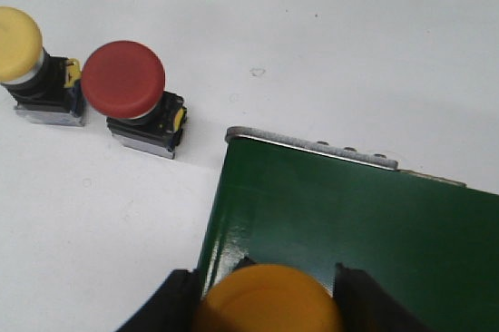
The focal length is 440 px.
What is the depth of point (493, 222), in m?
0.202
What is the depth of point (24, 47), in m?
0.207
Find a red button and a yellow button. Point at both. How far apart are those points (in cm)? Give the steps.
Red button: pixel (123, 73), depth ~ 20.5 cm
Yellow button: pixel (6, 35), depth ~ 20.7 cm
Difference across the image ~ 5.7 cm
Depth difference = 20.7 - 20.5 = 0.2 cm
Straight-line distance = sqrt(difference across the image**2 + depth difference**2) = sqrt(5.7**2 + 0.2**2) = 5.7 cm
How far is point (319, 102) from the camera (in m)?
0.286
